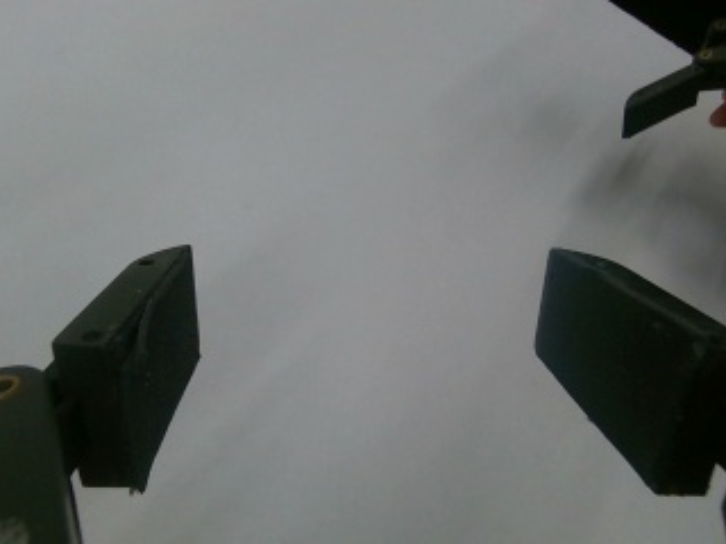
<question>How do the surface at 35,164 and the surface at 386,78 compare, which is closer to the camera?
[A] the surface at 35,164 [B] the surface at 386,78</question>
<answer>[A]</answer>
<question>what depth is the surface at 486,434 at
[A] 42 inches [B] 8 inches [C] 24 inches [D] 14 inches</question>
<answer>[B]</answer>
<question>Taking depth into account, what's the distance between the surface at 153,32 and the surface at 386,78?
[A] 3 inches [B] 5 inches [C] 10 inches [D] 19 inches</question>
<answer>[B]</answer>
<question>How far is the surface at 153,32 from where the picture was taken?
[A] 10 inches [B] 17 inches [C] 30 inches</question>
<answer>[A]</answer>
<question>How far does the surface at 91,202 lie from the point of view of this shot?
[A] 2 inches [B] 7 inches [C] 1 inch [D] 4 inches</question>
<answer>[B]</answer>
